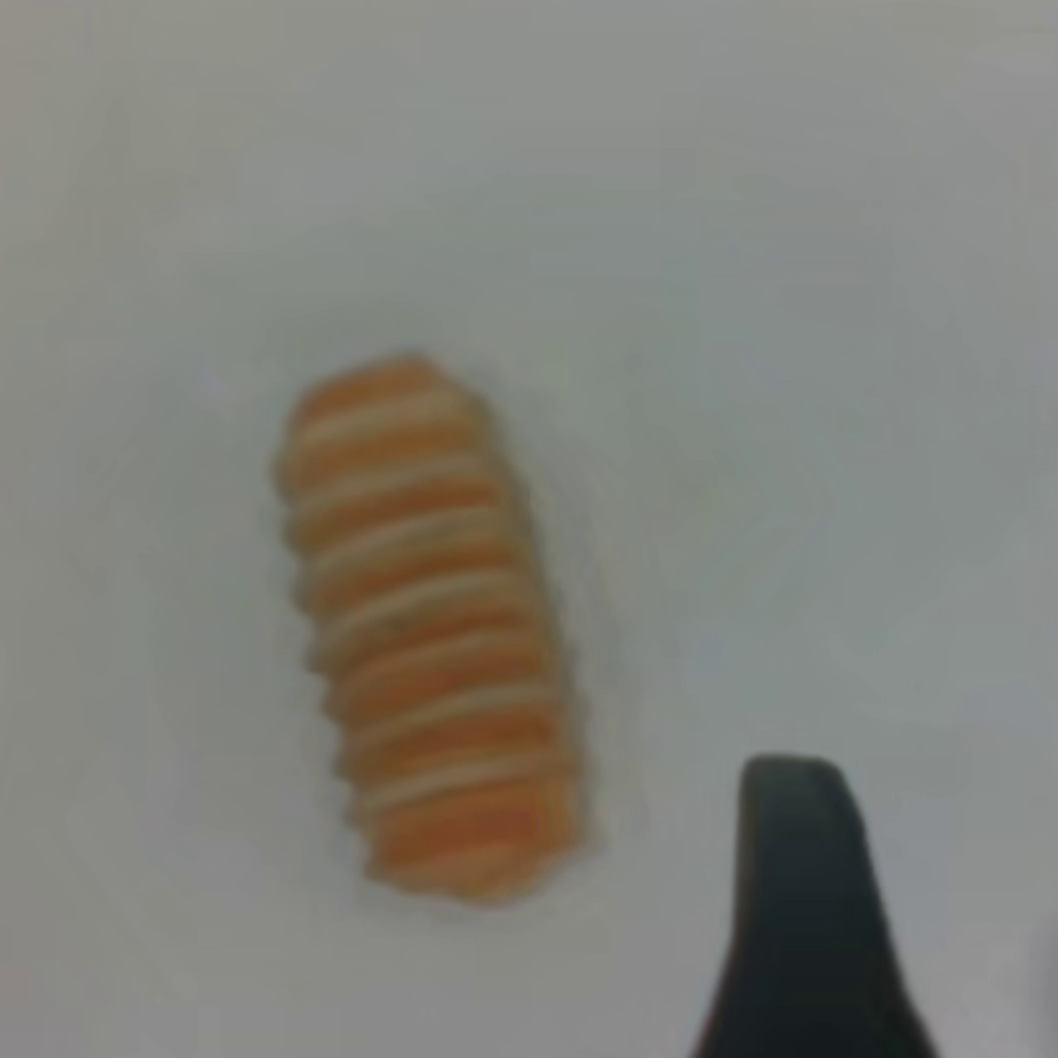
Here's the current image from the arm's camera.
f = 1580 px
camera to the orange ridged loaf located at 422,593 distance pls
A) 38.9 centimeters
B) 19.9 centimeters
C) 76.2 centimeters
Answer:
A
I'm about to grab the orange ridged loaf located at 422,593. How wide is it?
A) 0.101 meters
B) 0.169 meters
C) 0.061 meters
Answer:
C
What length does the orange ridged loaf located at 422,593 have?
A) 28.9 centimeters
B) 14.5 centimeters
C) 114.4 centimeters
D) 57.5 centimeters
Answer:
B
